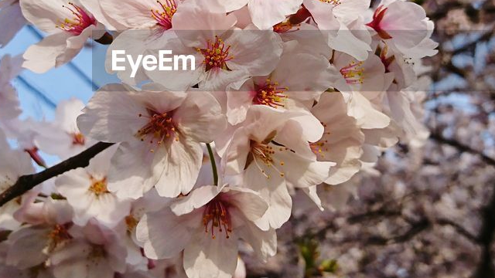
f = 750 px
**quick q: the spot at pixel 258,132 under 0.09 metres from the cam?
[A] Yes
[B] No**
[B] No

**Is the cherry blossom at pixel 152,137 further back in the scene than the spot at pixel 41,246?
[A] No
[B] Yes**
[A] No

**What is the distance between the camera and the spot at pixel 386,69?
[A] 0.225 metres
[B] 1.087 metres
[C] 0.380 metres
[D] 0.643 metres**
[A] 0.225 metres

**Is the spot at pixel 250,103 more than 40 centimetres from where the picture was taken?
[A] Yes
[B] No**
[B] No

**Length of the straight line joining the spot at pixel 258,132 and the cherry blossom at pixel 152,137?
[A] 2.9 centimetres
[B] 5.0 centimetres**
[A] 2.9 centimetres

